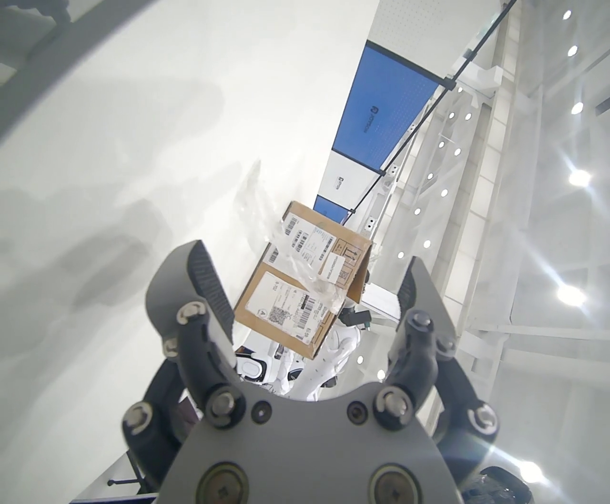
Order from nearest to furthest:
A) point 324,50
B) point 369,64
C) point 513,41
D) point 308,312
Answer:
point 324,50, point 308,312, point 369,64, point 513,41

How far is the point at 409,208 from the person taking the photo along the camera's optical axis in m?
8.76

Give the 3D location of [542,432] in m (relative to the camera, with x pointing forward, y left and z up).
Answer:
(3.388, -3.974, -3.111)

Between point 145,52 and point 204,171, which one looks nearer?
point 145,52

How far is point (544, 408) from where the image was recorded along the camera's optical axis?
3543 mm

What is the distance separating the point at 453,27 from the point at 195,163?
247.5 centimetres

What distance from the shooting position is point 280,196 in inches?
12.97

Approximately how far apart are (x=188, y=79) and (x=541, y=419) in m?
6.13

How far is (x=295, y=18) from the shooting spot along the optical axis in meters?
0.13

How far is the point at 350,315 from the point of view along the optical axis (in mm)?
606

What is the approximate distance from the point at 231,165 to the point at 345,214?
4.66m

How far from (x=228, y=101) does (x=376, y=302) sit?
824.0cm

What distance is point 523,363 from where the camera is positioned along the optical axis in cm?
430.4

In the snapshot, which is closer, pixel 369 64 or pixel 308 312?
pixel 308 312

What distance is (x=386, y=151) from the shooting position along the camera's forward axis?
112.51 inches

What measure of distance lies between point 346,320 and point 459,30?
233.1 centimetres

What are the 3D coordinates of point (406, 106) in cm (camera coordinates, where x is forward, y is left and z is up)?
(226.7, -96.3, 148.4)

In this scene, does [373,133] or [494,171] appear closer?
[373,133]

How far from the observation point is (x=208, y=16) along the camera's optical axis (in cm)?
7.8

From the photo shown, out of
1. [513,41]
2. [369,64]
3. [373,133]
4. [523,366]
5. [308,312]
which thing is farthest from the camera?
[513,41]

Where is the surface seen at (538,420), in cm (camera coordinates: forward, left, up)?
(356.1, -402.6, -300.0)

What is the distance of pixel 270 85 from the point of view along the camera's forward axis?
0.478ft

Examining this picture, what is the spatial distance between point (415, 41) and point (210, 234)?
8.299 ft
